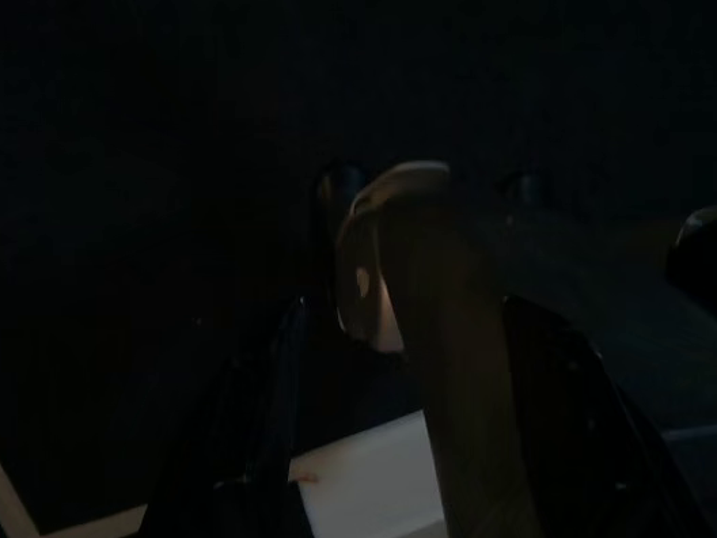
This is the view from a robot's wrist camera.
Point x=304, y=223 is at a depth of 61.7 cm.
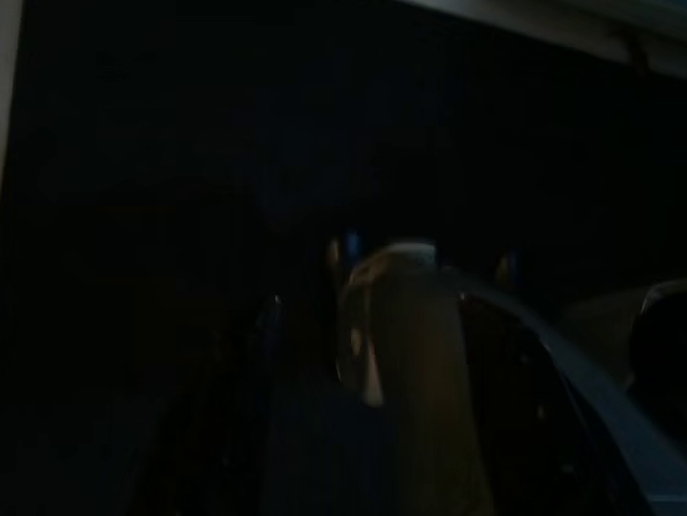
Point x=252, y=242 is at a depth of 62.4 cm.
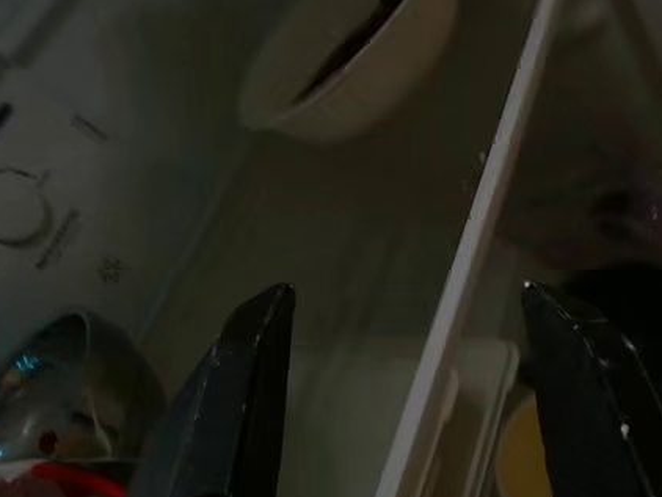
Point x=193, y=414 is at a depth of 7.6 cm.
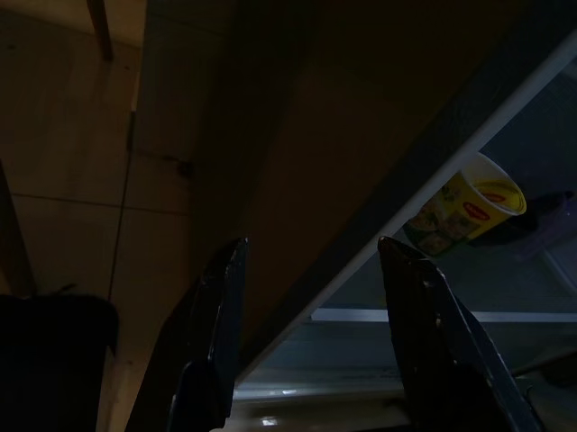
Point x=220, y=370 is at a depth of 7.1 cm.
